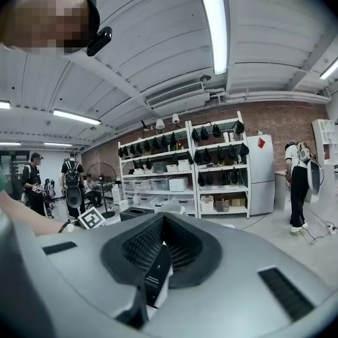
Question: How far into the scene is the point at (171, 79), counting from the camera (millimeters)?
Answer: 1672 mm

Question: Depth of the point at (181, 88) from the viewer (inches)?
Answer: 69.5 in

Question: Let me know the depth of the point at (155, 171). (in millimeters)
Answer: 2324 mm

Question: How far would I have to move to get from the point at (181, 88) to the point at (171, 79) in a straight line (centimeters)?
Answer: 27.1 cm

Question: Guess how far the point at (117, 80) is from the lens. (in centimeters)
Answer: 137.6 cm

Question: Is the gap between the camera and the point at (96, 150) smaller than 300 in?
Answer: yes

